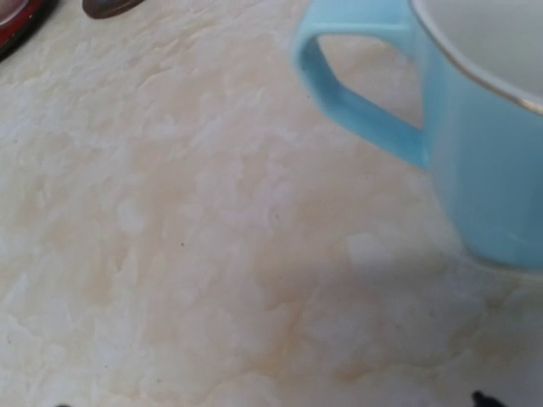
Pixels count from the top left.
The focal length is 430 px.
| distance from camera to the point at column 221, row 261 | 199 mm |
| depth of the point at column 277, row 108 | 229 mm |
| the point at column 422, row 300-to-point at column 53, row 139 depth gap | 122 mm |
